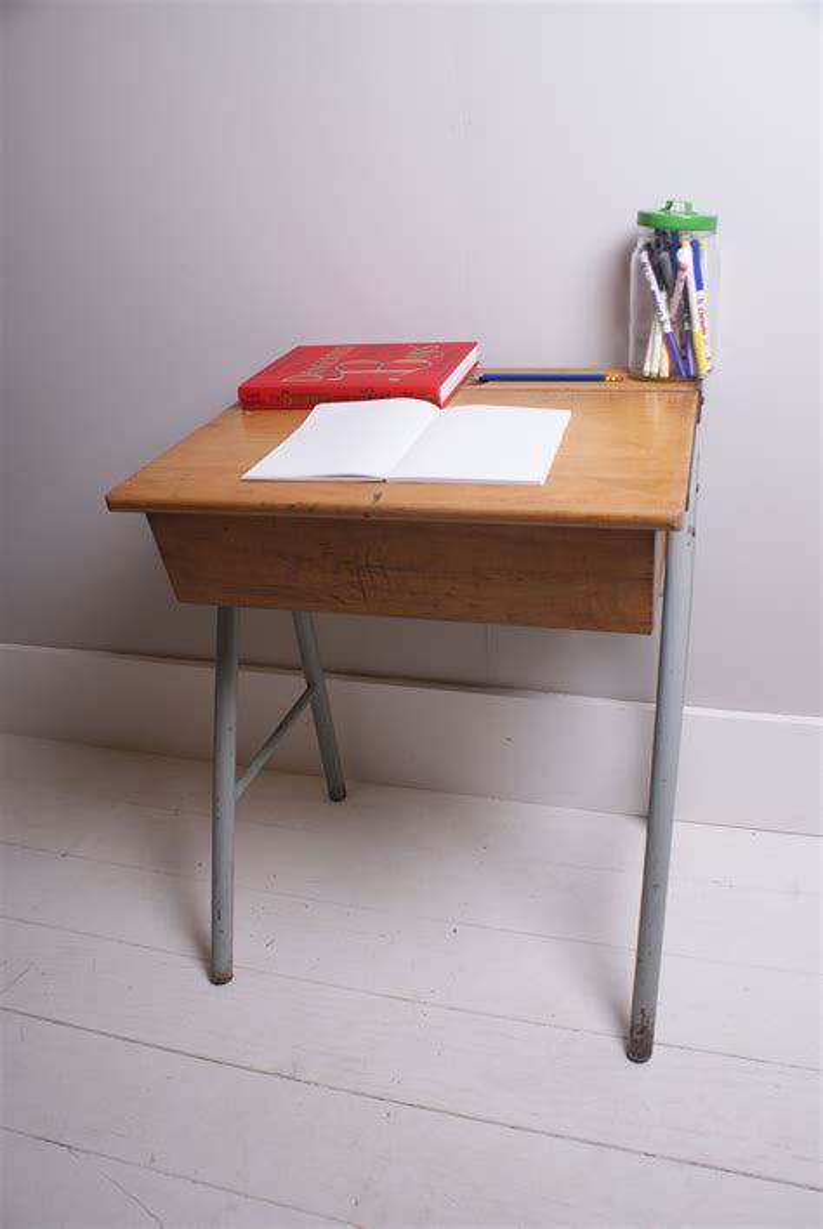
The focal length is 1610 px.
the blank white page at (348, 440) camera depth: 1.7 m.
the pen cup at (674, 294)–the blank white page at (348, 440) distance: 0.4 m.
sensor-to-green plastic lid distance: 1.8 m.
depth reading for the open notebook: 1.7 m.
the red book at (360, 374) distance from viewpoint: 1.9 m.
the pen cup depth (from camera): 1.8 m.
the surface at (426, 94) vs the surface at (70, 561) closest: The surface at (426, 94).
